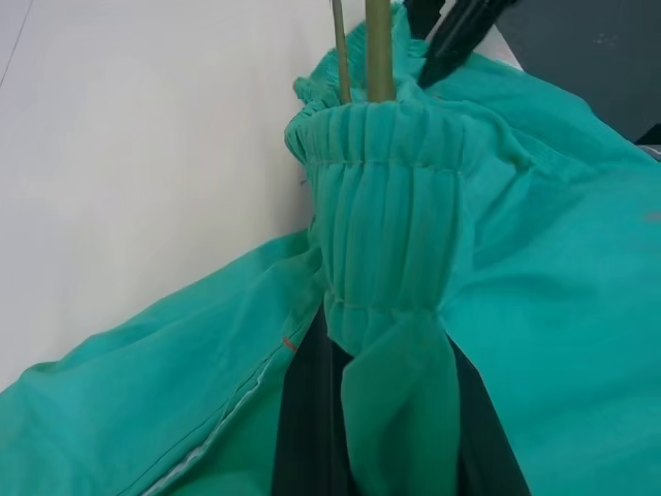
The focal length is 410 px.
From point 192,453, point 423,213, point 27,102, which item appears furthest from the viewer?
point 27,102

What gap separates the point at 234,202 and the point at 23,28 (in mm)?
287

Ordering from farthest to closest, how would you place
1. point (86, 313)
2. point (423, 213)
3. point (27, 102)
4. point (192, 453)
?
point (27, 102) > point (86, 313) > point (192, 453) > point (423, 213)

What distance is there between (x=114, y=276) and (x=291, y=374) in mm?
175

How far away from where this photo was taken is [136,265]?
206 millimetres

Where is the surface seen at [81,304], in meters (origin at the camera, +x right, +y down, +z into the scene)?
(-0.124, 0.026, 0.198)

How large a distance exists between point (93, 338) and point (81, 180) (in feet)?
0.41

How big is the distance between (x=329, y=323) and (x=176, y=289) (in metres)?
0.15

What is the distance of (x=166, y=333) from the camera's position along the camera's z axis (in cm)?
14.6

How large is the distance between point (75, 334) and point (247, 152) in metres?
0.13

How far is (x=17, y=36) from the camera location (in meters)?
0.33

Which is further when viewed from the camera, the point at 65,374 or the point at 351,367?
the point at 65,374

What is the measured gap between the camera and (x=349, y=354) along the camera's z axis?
6.3 cm

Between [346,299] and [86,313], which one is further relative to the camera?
[86,313]

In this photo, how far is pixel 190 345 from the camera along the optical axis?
5.59 inches

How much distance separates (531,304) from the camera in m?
0.12

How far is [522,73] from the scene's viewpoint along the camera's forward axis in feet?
0.66

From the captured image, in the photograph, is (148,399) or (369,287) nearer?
(369,287)

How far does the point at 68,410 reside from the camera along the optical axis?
0.457 ft

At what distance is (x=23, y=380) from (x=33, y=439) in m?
0.02

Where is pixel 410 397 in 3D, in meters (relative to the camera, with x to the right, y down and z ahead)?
(0.012, 0.022, 0.060)

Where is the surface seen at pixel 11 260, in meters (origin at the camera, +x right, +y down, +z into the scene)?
(-0.172, 0.005, 0.216)

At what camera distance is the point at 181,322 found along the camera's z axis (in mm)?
148
